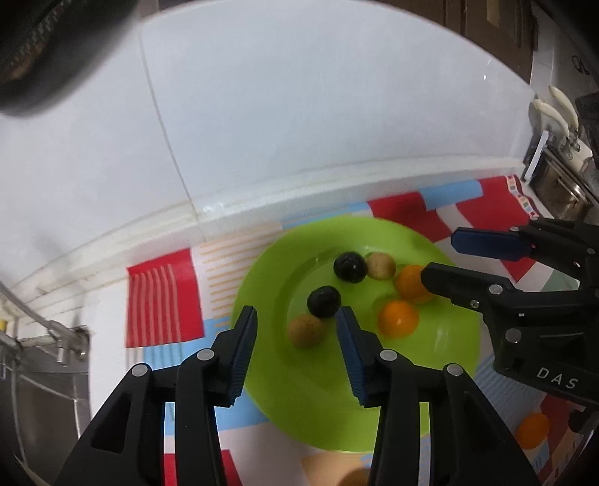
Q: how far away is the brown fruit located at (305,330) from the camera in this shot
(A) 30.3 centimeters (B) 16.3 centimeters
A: B
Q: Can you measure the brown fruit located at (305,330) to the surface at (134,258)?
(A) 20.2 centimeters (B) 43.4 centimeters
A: A
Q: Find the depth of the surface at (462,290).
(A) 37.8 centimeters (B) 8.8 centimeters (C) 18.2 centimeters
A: B
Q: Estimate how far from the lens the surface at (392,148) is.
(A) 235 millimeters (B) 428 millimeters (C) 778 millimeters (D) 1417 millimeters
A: A
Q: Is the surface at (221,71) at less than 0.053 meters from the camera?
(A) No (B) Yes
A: A
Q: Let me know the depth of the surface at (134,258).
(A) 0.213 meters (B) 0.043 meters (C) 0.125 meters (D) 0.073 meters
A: A
